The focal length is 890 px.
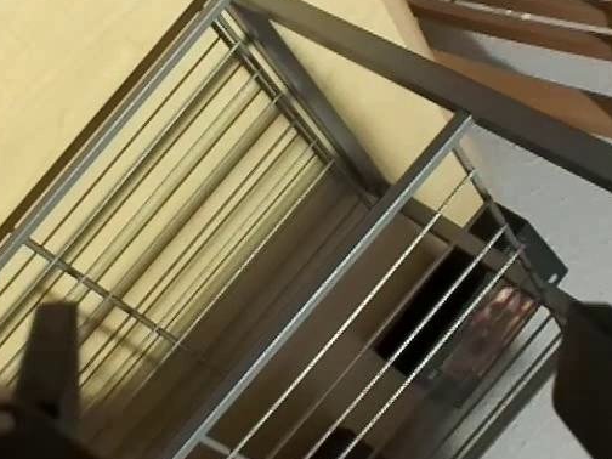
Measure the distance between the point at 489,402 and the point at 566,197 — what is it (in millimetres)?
282

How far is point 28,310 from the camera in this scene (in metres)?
0.611

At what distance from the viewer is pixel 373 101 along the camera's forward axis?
0.729 metres

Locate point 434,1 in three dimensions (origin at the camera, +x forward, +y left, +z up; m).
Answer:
(1.044, -0.139, 0.256)

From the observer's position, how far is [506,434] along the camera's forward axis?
3.510 feet

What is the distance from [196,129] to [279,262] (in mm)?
185

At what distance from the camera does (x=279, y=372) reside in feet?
2.849

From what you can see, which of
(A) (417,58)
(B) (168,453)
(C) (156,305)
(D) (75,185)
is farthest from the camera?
(C) (156,305)

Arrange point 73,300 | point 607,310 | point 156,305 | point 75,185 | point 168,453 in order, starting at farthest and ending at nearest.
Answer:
1. point 156,305
2. point 73,300
3. point 75,185
4. point 168,453
5. point 607,310

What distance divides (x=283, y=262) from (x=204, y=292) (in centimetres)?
8.5

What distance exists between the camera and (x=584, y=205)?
1.174 meters

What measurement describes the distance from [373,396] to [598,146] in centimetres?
62.7

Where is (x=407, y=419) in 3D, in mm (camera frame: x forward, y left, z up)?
(1022, -108, -211)

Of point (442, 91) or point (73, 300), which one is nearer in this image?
point (442, 91)

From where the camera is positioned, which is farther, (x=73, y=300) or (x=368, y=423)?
(x=368, y=423)

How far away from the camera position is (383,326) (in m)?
0.937

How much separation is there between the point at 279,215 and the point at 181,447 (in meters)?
0.349

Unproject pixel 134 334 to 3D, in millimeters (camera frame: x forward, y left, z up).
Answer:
(700, 137, -84)

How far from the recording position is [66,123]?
1.846ft

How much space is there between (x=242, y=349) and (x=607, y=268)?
52.0cm

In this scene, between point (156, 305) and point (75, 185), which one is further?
point (156, 305)

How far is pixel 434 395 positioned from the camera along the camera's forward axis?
39.94 inches

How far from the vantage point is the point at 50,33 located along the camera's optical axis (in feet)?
1.717
